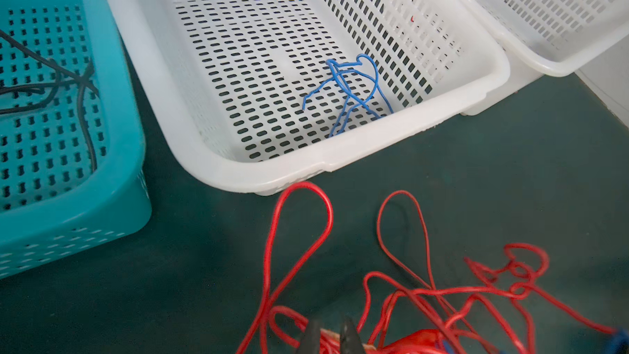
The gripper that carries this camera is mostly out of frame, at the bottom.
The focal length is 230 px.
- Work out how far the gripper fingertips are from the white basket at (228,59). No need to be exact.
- 28 centimeters
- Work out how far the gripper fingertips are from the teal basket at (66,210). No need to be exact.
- 11 centimeters
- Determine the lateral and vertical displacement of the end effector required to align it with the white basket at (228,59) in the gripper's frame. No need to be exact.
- left by 11 centimeters, then up by 10 centimeters
